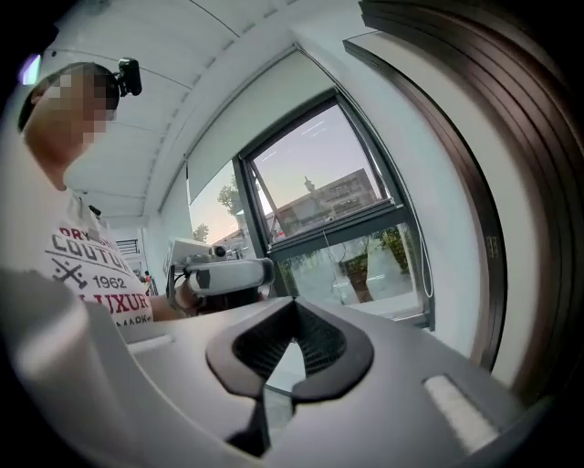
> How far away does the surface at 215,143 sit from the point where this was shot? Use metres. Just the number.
1.027
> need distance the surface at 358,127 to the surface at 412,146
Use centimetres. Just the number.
29.6
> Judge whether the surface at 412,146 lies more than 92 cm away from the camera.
No
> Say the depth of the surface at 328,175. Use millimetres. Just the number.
746
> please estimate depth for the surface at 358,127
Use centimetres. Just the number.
58.7
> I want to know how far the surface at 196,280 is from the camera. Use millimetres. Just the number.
122
